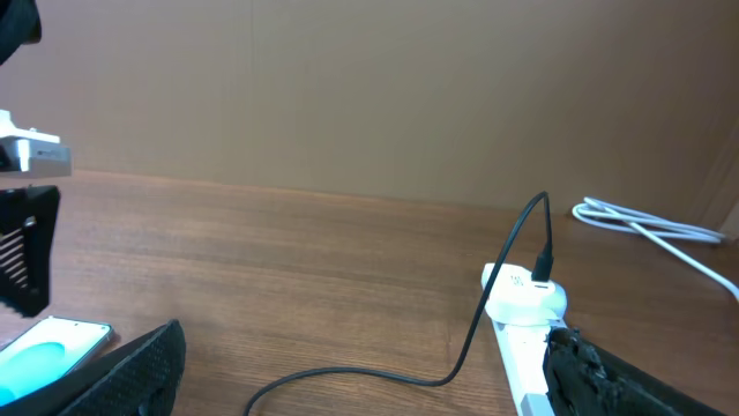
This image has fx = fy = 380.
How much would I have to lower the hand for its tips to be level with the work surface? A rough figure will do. The drop is 7 inches.
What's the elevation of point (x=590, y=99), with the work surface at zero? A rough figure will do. Its height is 7 inches.
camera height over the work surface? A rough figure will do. It's 10 inches up.
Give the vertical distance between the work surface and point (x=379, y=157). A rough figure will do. Its height is 3 inches.
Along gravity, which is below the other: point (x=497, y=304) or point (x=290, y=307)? It's point (x=290, y=307).
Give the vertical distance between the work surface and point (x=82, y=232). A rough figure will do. Its height is 0 inches.
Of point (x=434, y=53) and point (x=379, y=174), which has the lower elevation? Point (x=379, y=174) is lower.
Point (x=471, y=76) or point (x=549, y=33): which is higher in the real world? Point (x=549, y=33) is higher.
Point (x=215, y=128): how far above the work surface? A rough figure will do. It's 4 inches up.
